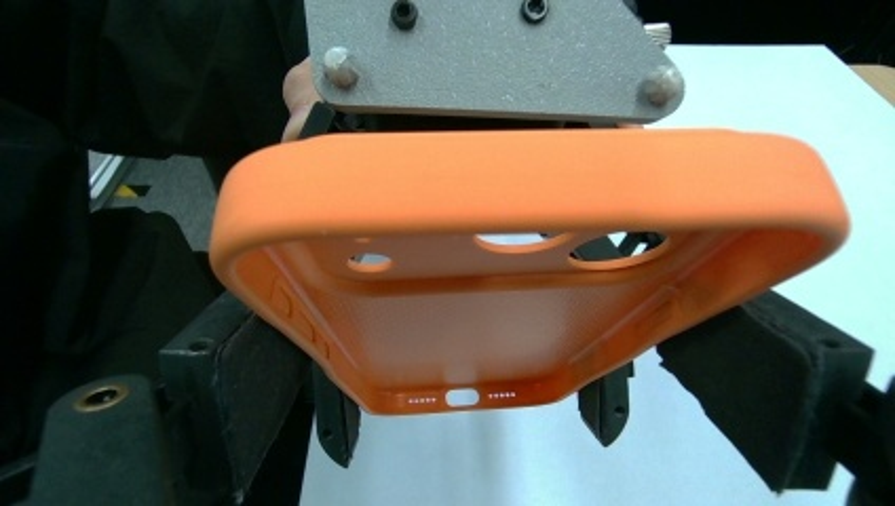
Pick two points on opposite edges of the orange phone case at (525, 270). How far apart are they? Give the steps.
Real span: about 6.6 cm
Edge pixels: (220, 276), (807, 265)
Span in the image = sqrt((807 - 220)^2 + (276 - 265)^2) = 587 px
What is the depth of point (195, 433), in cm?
6.6
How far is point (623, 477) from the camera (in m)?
0.221
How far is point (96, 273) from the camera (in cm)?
31.1
